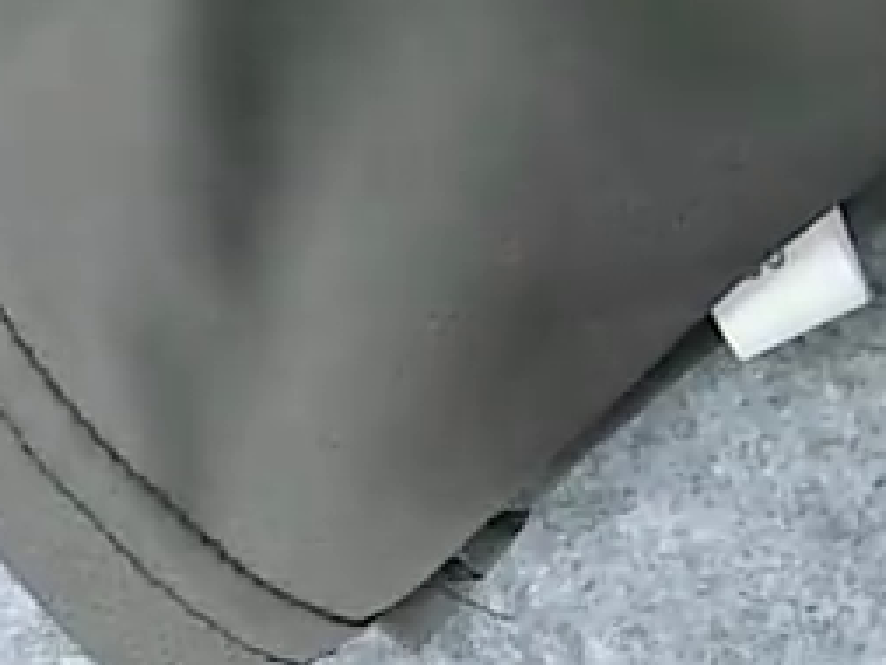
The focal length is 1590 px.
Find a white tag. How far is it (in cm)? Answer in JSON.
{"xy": [796, 285], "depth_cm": 15.7}
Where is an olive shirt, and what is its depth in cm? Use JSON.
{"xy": [344, 138], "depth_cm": 15.8}
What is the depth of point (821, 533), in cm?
17.1
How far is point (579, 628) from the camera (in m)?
0.179
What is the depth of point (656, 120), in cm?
15.2
